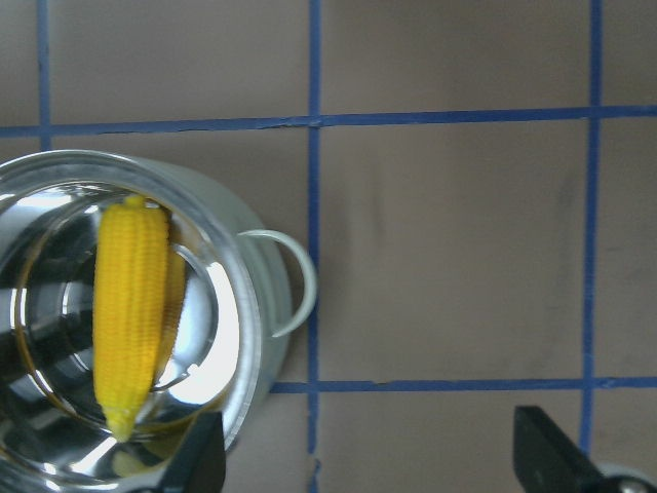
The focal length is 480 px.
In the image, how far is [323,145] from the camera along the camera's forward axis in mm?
418

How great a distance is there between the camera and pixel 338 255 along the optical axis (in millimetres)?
422

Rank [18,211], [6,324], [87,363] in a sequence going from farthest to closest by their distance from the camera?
[87,363]
[6,324]
[18,211]

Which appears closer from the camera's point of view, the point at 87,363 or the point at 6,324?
the point at 6,324

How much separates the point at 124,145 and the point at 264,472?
32.2 centimetres

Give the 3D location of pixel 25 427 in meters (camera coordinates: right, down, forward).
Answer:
(-0.223, 0.132, 0.347)

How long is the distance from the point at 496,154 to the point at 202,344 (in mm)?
298

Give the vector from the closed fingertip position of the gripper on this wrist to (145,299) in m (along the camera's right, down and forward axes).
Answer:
(-0.145, -0.021, 0.182)

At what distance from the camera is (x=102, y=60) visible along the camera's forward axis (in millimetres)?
421

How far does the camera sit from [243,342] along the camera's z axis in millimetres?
293

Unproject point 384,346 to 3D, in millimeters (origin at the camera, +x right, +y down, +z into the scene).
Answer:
(49, 88, 425)

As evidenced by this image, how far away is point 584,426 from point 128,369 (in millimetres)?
386

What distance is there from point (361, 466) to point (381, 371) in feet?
0.295

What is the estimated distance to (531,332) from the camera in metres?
0.419

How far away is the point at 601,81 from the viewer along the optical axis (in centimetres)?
40.4

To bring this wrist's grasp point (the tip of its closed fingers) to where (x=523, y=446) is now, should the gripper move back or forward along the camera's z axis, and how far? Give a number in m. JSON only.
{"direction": "back", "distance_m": 0.021}

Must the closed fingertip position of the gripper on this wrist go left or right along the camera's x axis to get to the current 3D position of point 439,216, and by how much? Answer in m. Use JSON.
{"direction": "right", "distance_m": 0.084}

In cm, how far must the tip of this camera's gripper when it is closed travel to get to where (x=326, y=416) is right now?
28.6

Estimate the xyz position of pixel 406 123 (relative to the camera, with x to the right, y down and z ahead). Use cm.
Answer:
(6.6, -10.8, 41.5)

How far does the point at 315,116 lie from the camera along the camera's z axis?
41.6 cm

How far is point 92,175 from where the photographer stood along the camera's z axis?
0.300 metres

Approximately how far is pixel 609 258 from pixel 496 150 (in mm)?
135

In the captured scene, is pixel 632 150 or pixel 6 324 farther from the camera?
pixel 632 150

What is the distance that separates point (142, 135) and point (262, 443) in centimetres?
29.7

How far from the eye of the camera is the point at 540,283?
0.416 metres

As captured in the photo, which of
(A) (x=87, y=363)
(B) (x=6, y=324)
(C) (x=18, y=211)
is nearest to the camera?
(C) (x=18, y=211)

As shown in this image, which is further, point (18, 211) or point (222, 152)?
point (222, 152)
